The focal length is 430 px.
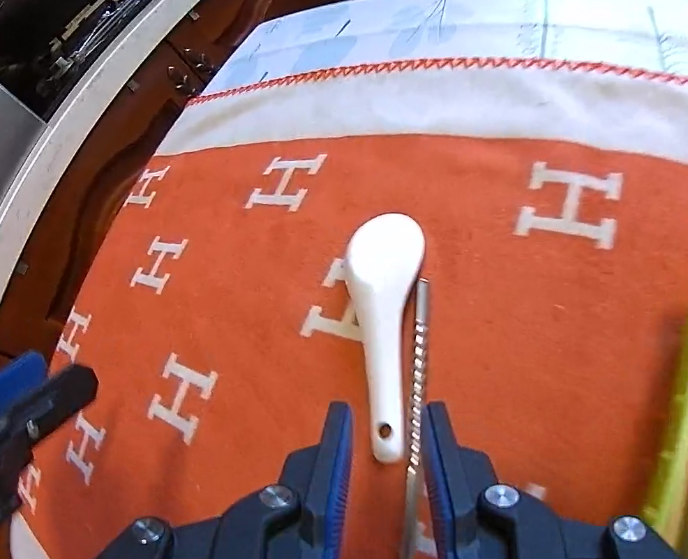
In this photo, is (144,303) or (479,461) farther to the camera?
(144,303)

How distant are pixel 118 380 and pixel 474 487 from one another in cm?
26.8

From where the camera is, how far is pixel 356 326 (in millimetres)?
201

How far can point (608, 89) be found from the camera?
0.643ft

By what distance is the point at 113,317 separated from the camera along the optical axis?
301 millimetres

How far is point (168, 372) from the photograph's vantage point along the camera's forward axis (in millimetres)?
246

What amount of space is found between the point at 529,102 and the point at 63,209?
0.444 metres

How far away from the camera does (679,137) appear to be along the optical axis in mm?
164

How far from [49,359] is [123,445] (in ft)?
0.810

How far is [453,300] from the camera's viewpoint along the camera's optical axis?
0.185 m

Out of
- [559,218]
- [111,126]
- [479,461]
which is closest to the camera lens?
[479,461]

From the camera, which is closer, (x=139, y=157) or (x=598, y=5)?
(x=598, y=5)

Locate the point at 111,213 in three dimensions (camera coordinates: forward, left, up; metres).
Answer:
(0.448, 0.276, 0.080)

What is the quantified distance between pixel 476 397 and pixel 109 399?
0.814 feet

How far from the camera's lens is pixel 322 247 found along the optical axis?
232 millimetres

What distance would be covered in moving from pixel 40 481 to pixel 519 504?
38.7 cm

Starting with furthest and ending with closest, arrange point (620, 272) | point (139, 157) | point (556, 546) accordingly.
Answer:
point (139, 157) > point (620, 272) > point (556, 546)

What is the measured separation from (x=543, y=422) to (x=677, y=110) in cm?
18.8

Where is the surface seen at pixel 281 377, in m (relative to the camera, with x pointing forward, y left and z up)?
(0.207, 0.031, -0.048)

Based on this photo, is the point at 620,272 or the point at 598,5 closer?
the point at 620,272

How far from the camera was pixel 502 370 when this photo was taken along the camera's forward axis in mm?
161

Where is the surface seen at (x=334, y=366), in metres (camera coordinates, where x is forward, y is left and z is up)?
(0.197, 0.005, -0.040)

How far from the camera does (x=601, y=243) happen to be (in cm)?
16.4
